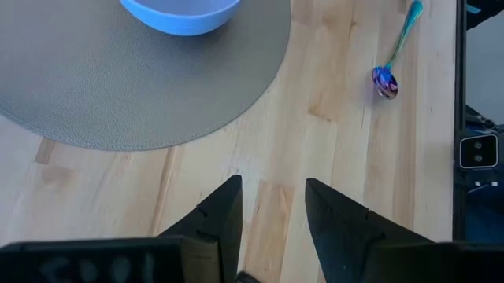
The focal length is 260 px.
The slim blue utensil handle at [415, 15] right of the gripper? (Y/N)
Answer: Y
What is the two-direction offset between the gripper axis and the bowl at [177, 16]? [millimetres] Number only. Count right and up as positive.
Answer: [-76, 84]
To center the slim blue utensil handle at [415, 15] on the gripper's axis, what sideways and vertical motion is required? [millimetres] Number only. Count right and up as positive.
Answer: [237, 109]
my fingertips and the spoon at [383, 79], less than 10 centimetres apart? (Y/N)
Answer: N
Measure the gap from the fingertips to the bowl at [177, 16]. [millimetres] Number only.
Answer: 184
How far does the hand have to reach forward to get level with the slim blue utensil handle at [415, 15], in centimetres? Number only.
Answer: 33.7
